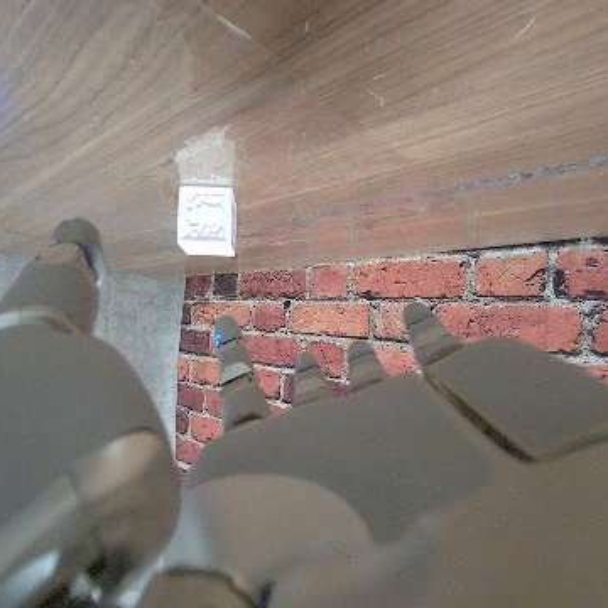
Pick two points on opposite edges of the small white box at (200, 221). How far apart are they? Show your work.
True span ≈ 5.4 cm
Edges: (178, 221), (233, 221)
Span in the image = 233 − 178 = 55 px
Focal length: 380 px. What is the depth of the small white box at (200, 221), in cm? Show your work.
Distance from the camera = focal length × true span ÷ span in the image = 380 × 5.4 ÷ 55 = 37.3 cm
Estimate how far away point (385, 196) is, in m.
0.38
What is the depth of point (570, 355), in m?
0.49
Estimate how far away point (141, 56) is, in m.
0.19
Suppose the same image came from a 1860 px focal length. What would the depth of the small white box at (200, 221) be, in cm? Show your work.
Distance from the camera = focal length × true span ÷ span in the image = 1860 × 5.4 ÷ 55 = 182.6 cm
